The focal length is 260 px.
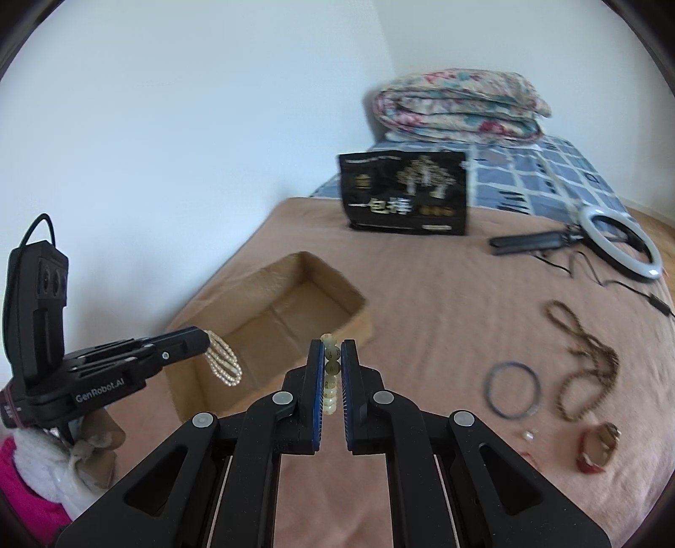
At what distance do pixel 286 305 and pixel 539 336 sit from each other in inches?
14.49

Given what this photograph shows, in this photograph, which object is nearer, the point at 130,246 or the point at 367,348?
the point at 367,348

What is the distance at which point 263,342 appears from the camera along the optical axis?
355mm

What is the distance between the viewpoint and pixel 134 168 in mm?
332

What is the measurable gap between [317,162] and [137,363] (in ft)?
2.574

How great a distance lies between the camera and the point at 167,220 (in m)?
0.422

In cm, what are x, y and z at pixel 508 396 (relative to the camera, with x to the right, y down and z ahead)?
(19.1, 12.6, 21.4)

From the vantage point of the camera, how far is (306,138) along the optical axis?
0.700 meters

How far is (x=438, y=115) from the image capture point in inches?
32.58

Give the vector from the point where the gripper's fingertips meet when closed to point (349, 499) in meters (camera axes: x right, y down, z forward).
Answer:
(0.015, 0.176, 0.056)

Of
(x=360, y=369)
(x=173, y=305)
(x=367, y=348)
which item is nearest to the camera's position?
(x=360, y=369)

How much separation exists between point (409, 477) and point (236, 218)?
607mm

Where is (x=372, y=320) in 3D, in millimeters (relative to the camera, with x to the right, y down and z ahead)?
(54, 53, 345)

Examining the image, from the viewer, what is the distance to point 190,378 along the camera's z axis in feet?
1.028

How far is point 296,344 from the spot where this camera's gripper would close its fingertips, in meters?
0.219

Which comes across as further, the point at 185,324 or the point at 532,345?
the point at 185,324

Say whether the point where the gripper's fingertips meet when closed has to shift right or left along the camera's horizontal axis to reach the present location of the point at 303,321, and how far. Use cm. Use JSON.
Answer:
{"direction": "left", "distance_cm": 4.2}

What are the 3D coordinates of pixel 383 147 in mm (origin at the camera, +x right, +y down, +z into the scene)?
(215, -563, 985)

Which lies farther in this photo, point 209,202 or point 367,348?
point 209,202

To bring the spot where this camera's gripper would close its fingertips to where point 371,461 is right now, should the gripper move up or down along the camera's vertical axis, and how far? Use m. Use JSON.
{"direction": "down", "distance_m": 0.143}

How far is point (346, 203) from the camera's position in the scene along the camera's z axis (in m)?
0.478

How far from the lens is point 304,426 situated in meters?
0.066

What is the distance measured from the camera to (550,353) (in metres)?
0.225

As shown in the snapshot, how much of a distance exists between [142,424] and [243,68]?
0.772m

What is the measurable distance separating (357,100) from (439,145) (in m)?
0.382

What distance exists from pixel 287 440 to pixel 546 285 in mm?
413

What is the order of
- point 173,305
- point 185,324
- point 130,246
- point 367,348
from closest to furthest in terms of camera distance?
point 367,348 → point 185,324 → point 130,246 → point 173,305
